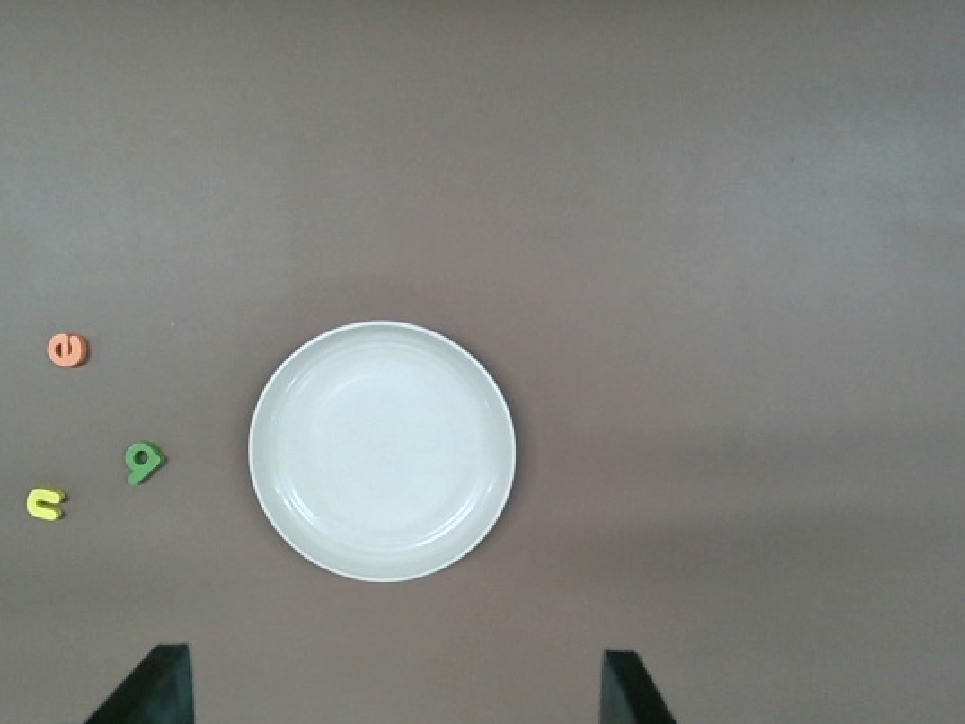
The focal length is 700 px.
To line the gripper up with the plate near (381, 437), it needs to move 3.7 centimeters to the left.
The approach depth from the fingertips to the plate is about 37.6 centimeters.
